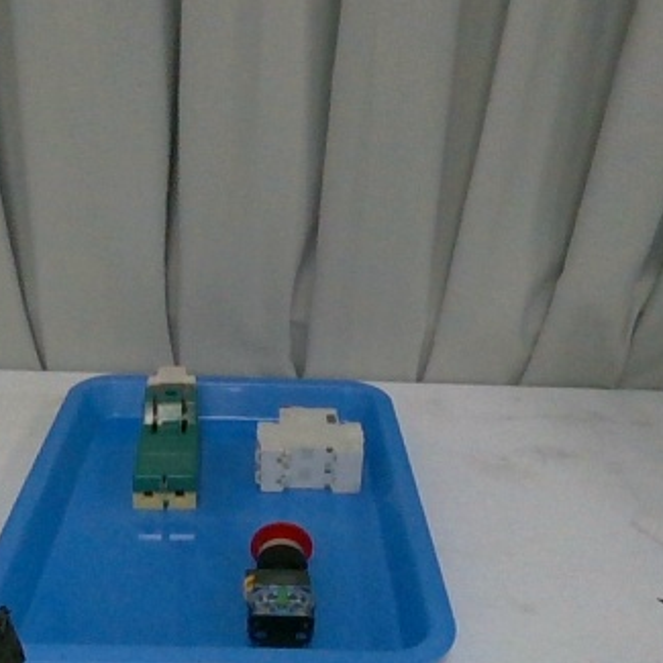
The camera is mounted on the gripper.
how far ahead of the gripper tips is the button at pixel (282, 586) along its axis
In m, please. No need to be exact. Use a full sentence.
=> The along-axis distance from the fingertips to the button at pixel (282, 586) works out to 0.28 m.
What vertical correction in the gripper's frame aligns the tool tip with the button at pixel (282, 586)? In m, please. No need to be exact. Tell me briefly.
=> Move 0.22 m down.
